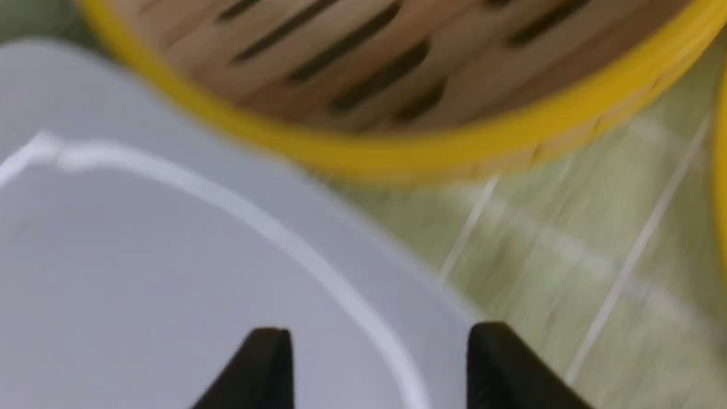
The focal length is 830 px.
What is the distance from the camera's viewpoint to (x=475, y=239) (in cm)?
27.7

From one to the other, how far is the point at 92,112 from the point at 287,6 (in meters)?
0.082

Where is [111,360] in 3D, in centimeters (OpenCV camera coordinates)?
(-8.9, 5.5, 29.4)

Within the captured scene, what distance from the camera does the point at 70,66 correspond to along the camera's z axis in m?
0.283

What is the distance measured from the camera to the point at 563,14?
245mm

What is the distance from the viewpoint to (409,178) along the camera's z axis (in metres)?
0.215

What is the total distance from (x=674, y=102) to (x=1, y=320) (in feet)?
0.807

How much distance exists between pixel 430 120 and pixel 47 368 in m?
0.166

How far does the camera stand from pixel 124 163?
11.58 inches

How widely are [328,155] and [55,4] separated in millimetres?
166

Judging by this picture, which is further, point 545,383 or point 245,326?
point 245,326

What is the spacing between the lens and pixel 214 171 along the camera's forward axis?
28.4 centimetres

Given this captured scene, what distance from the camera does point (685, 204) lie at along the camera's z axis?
0.265 metres

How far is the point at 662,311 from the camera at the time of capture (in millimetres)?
265

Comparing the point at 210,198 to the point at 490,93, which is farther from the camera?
the point at 210,198

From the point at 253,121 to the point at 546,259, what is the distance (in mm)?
109

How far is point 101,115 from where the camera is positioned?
289 millimetres

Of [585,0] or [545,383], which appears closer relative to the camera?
[545,383]

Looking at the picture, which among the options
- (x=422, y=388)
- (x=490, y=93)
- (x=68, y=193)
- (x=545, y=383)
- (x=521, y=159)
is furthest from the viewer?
(x=68, y=193)

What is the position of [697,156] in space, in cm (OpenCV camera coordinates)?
(10.5, -1.5, 26.5)

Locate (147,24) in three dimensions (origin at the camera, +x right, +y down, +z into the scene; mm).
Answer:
(-66, -55, 252)

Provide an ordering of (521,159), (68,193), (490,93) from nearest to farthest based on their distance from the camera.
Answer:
(521,159), (490,93), (68,193)

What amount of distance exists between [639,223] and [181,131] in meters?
0.154
